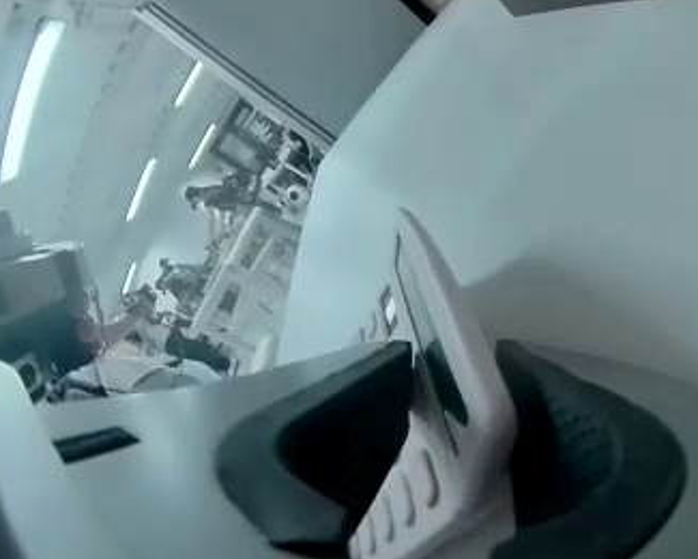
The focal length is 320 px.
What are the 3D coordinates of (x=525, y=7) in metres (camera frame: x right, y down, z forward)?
(0.153, -0.253, 0.204)

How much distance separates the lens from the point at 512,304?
0.13 meters

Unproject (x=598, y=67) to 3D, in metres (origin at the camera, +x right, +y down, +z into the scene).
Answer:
(0.135, -0.114, 0.119)

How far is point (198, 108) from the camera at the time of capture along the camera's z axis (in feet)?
13.52

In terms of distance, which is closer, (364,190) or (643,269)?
(643,269)

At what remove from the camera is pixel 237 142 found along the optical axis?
452.8 cm

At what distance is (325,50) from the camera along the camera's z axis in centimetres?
86.3

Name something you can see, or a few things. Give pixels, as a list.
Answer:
- calculator (434, 424)

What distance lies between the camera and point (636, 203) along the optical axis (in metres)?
0.09

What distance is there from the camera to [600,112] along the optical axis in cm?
11.2

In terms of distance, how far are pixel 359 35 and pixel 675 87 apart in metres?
1.01

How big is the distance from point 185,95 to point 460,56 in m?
4.85

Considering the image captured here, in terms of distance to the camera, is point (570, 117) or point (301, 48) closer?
point (570, 117)

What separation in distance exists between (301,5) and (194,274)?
3.15 metres

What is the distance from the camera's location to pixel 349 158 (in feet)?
1.95

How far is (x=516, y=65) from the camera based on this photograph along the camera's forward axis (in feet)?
0.65

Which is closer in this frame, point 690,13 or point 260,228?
point 690,13

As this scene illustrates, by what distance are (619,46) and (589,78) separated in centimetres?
2.8
